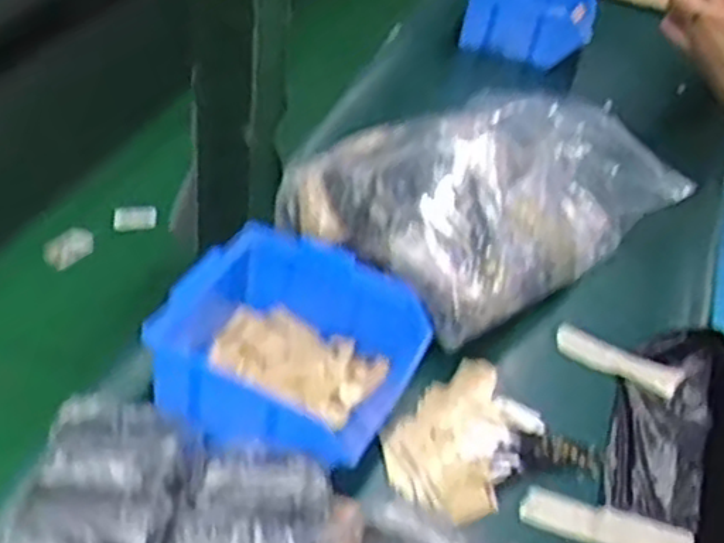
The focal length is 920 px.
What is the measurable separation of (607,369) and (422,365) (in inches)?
5.39

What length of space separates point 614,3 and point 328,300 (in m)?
0.61

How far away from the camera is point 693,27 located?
859mm

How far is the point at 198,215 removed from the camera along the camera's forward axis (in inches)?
24.83

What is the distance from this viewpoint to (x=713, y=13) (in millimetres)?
865

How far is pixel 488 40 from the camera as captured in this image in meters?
1.01

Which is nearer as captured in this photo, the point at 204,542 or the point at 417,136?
the point at 204,542

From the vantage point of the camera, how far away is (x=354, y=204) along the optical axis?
2.104ft

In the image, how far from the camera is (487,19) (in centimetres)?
99.3

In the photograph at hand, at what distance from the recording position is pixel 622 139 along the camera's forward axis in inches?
29.65

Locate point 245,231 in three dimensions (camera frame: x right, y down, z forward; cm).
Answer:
(-7.5, -2.6, 59.0)

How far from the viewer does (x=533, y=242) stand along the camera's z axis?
64.1 centimetres

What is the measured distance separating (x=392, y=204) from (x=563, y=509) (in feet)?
0.75

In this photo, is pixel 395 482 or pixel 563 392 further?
pixel 563 392

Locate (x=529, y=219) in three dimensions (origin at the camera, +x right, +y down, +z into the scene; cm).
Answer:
(11.7, -3.6, 64.3)

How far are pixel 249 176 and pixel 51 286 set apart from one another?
18.2 cm

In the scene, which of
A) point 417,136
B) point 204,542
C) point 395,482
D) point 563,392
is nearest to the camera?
point 204,542

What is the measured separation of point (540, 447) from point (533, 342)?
0.10m

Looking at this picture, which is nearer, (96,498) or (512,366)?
(96,498)

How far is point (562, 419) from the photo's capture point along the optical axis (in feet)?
1.92

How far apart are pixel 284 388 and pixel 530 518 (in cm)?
16.8

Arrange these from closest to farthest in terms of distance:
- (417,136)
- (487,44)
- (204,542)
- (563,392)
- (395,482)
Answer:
(204,542) → (395,482) → (563,392) → (417,136) → (487,44)

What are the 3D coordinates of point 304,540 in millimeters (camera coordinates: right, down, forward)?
(-28, 131, 447)
